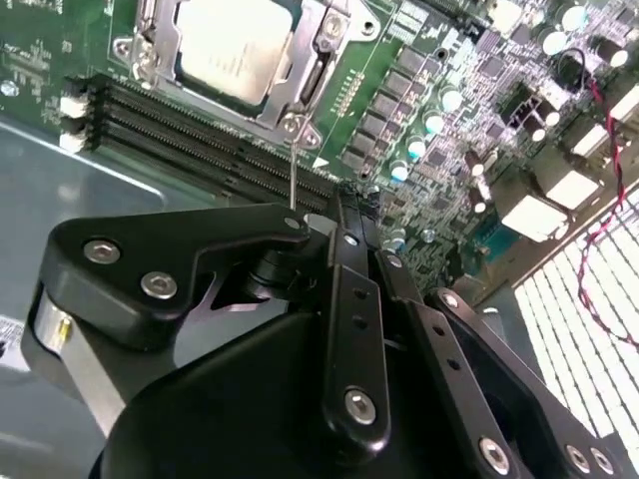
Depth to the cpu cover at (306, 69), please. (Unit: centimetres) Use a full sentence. Relative to the camera, the cpu cover at (306, 69) sits at a depth of 17 cm.
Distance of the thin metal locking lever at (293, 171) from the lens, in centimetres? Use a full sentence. The thin metal locking lever at (293, 171) is at a depth of 20 cm.
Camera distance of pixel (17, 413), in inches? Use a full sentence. The estimated depth of pixel (17, 413) from the camera is 5 in.
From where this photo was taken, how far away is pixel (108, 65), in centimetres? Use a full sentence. The estimated depth of pixel (108, 65) from the camera is 18 cm.
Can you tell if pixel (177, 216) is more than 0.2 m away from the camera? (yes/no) no
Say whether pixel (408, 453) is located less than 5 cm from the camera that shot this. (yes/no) no
